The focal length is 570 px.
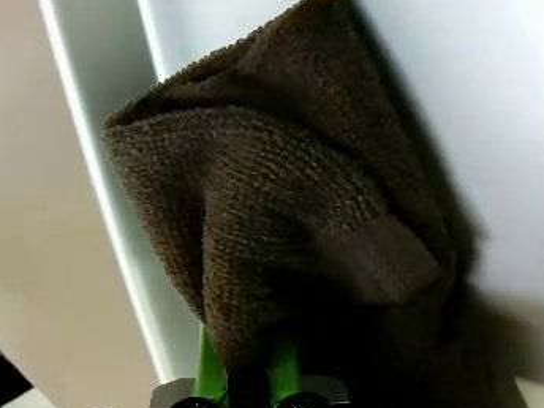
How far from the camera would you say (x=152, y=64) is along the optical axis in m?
0.173

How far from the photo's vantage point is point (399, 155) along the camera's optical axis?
11.1cm

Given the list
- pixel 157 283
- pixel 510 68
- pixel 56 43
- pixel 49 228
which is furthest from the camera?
pixel 49 228

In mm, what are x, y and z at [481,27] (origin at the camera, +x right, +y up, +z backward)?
(39, 32, -99)

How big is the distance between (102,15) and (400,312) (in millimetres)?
121

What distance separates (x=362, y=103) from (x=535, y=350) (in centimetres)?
6.8

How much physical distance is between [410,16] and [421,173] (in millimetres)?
31

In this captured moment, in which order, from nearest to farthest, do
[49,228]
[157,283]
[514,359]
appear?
[514,359]
[157,283]
[49,228]

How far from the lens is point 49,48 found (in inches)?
8.85

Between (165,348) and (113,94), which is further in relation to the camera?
(165,348)

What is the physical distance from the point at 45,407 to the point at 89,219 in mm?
611

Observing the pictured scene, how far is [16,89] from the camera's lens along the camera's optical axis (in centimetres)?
26.9

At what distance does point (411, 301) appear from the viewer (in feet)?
0.376

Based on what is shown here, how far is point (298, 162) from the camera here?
109 millimetres

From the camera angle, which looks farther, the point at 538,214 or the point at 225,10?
the point at 225,10

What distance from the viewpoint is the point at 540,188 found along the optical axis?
0.105m

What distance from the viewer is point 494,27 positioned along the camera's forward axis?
0.098 meters

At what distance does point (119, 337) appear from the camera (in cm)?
31.0

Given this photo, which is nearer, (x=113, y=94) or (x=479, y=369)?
(x=479, y=369)

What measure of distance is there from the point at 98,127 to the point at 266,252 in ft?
0.283

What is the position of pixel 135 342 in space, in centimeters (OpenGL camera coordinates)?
(-7.1, -7.4, -29.4)

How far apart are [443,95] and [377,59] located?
0.055 ft

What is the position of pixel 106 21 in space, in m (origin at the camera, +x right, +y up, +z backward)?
(-0.050, 0.055, -0.164)
